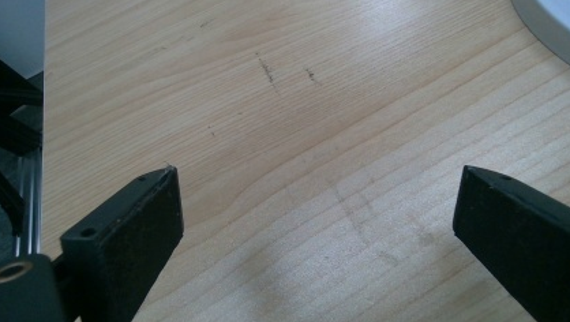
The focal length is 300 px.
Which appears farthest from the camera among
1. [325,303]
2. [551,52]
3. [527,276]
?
[551,52]

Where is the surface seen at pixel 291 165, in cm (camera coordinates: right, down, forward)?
(0.3, 0.2, 14.0)

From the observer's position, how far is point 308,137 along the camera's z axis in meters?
0.145

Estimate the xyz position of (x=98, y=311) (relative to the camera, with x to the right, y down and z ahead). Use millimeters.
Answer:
(-39, 32, 61)

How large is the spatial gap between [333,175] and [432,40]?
3.71 inches

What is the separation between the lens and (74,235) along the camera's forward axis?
59 mm

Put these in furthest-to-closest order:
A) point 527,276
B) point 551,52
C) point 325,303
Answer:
point 551,52, point 325,303, point 527,276

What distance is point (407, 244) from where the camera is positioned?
0.371ft

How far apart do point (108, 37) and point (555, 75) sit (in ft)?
0.932

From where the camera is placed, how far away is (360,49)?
0.165m

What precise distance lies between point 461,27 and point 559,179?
90 millimetres

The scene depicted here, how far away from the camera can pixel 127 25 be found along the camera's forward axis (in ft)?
0.759

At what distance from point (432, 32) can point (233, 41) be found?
0.390ft

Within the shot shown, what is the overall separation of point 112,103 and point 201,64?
6.3 cm

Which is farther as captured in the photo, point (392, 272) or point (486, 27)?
point (486, 27)

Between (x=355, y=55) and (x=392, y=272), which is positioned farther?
(x=355, y=55)

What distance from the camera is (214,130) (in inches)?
6.32

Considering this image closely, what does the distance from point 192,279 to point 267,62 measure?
12.4 cm

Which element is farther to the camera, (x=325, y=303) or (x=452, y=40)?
(x=452, y=40)

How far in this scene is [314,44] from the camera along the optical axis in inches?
6.88

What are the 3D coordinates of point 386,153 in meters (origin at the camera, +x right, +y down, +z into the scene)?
(0.046, -0.003, 0.132)

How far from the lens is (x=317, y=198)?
0.425 ft

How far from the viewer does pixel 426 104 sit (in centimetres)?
14.0
